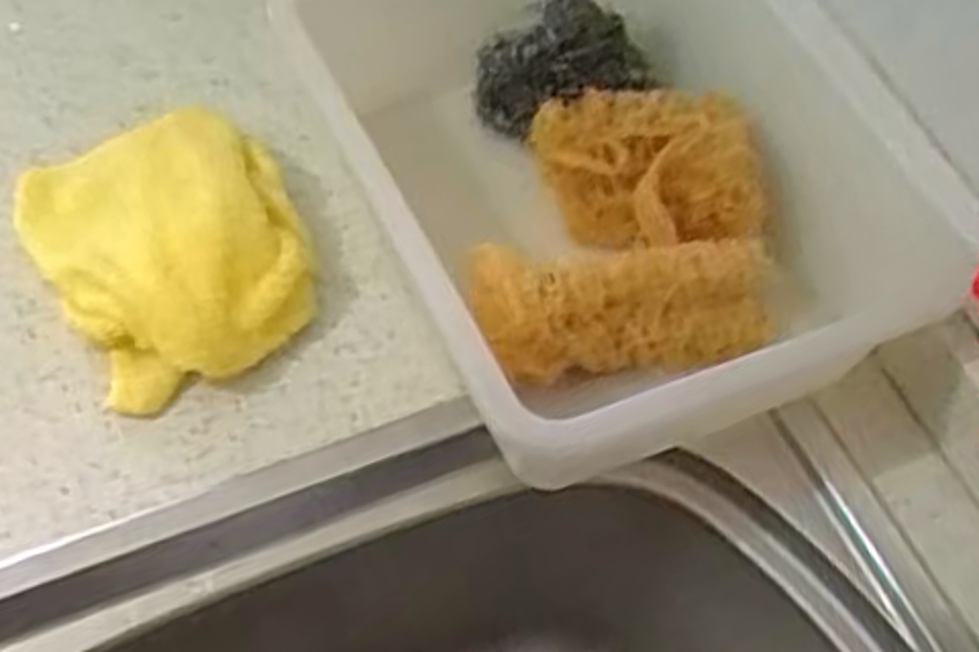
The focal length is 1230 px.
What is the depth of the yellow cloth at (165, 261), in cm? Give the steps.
Opposite edges: (120, 132), (234, 378)
Real size ≈ 11.4 cm
Size in pixels = √((234 − 120)² + (378 − 132)²) = 271 px
Distance = focal length × real size / size in pixels = 1230 × 11.4 / 271 = 51.7 cm
